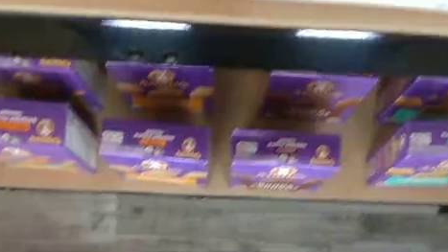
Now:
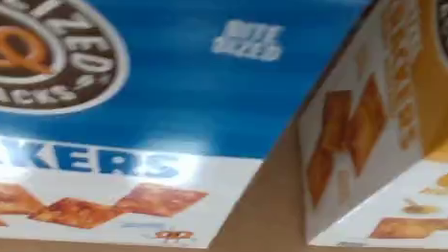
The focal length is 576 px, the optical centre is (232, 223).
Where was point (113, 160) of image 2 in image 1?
out of view
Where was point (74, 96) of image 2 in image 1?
out of view
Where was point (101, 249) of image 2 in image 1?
[426, 17]
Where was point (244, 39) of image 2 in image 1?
out of view
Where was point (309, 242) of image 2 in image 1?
out of view
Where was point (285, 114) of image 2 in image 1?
out of view
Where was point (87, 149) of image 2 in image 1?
out of view
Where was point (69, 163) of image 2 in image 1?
out of view
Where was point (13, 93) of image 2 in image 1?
out of view
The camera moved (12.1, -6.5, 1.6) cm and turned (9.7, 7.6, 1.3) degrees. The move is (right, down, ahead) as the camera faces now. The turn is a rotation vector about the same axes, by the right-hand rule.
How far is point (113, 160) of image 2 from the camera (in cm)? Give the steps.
In image 1: out of view, so can't triangulate
Depth by eye ≈ 17.9 cm
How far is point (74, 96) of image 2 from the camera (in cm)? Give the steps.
In image 1: out of view, so can't triangulate
Depth by eye ≈ 14.2 cm
